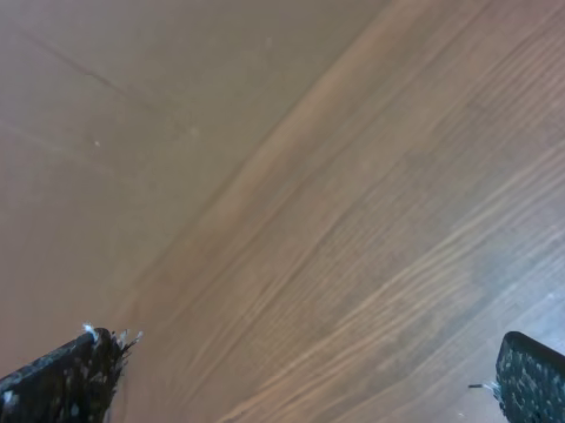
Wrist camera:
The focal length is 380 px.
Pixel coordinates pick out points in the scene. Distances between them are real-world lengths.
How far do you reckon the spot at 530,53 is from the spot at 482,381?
Best guess: 0.334 m.
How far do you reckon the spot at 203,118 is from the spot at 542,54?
Best guess: 0.483 m.
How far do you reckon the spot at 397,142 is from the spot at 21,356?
Best guess: 0.950 m.
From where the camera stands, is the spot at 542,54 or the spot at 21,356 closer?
The spot at 542,54 is nearer the lens.
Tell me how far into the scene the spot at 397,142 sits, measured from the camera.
Roughly 0.470 m from the viewpoint.
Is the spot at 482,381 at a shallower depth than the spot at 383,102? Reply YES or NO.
YES
